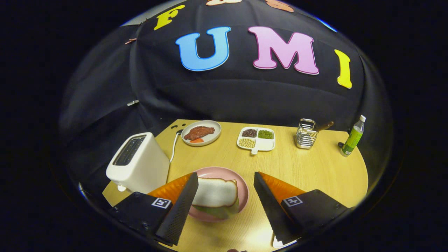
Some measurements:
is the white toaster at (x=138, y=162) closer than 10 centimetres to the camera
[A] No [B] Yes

[A] No

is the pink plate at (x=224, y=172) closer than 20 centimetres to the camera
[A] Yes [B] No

[B] No

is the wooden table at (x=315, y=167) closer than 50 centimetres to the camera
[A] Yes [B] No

[A] Yes

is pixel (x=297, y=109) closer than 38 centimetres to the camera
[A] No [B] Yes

[A] No

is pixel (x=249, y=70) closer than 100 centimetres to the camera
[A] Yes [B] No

[A] Yes

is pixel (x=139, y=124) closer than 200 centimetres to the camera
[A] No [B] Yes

[B] Yes

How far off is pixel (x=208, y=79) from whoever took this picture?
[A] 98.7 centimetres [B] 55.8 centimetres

[B] 55.8 centimetres

